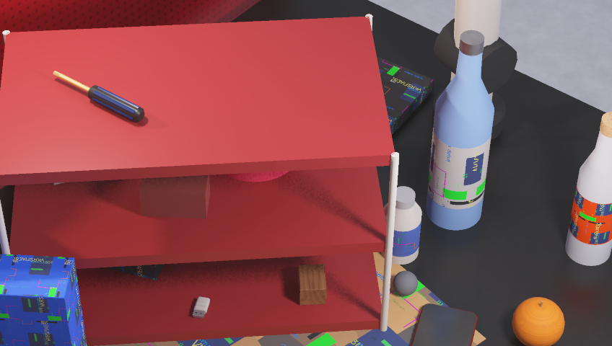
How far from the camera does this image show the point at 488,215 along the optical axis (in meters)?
2.015

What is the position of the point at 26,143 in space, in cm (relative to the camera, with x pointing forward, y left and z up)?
(166.8, 31.7, 3.3)

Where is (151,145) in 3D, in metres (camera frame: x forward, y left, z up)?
(1.668, 0.175, 0.031)

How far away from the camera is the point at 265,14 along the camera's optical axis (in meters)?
2.342

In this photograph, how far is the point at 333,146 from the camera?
166.9 cm

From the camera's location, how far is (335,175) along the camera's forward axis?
184.0 cm

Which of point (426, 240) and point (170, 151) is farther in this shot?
point (426, 240)

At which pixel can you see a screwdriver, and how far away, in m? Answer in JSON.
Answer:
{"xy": [108, 99], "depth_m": 1.698}

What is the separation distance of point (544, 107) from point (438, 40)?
22.4cm

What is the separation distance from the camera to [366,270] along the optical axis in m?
1.916

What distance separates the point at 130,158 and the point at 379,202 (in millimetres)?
329

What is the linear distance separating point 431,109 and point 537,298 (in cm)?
43.8

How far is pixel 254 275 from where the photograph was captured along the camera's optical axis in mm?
1907

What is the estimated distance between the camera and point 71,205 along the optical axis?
1.798 metres

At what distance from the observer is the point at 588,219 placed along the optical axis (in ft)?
6.214

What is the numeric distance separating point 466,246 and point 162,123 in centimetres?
49.6

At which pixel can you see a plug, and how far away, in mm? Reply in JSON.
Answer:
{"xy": [200, 307], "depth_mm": 1857}

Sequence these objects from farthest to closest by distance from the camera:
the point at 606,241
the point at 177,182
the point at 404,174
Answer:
the point at 404,174 → the point at 606,241 → the point at 177,182

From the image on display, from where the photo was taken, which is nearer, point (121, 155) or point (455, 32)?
point (121, 155)
